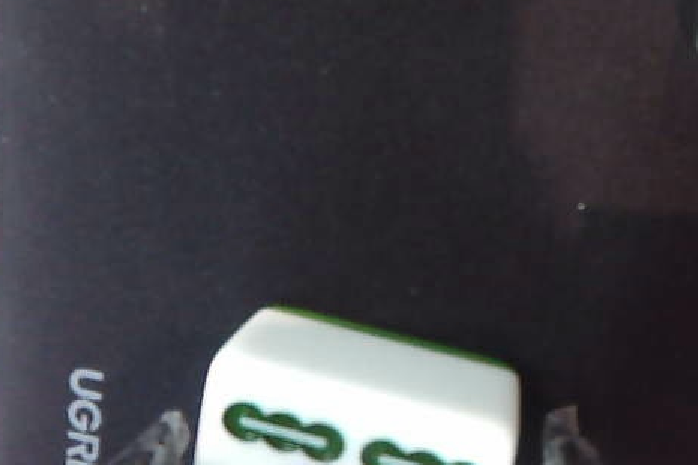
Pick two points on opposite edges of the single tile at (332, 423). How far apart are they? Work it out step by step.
Physical size ≈ 4.4 cm
Edges: (198, 423), (518, 423)
Apparent size = 518 - 198 = 320 px
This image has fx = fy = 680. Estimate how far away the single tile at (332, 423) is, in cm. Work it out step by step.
Distance = focal length · physical size / apparent size = 680 · 4.4 / 320 = 9.4 cm
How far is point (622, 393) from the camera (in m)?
0.109
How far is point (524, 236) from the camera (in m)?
0.106
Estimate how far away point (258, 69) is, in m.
0.108
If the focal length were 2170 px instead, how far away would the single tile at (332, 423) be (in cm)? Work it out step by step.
Distance = focal length · physical size / apparent size = 2170 · 4.4 / 320 = 29.8 cm
